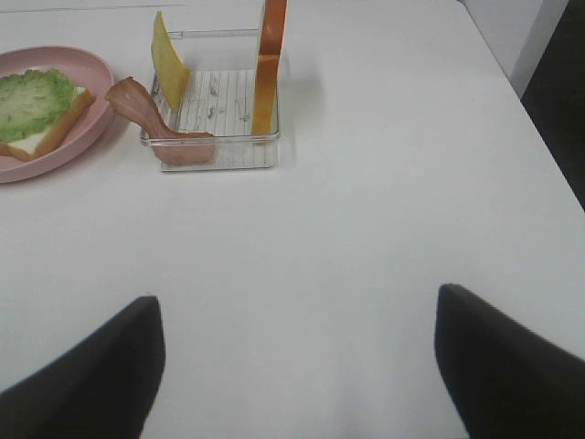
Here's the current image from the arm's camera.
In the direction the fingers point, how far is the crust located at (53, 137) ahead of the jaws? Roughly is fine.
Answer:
About 37 cm
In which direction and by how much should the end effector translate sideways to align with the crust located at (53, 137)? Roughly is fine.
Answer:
Left by 24 cm
